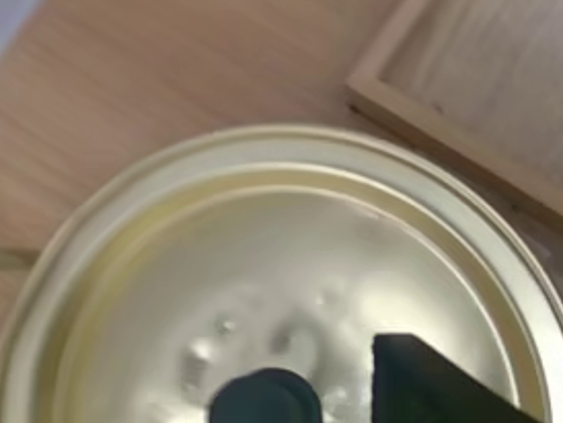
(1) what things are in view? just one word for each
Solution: lid, knob, tray, table
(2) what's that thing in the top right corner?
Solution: a wooden tray or frame
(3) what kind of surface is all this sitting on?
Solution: a light brown wooden surface
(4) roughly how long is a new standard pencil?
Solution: a new standard pencil is about 19 cm long.
(5) From the camera, how far is the surface at (91, 356)? Roughly is fine. Answer in a sentence.
Solution: The depth is 0.24 metres.
(6) How big is the depth gap between the surface at (222, 21) and the black knob seen at (266, 421)? Roughly is fine. Tell me briefly.
Solution: Estimated 0.13 metres.
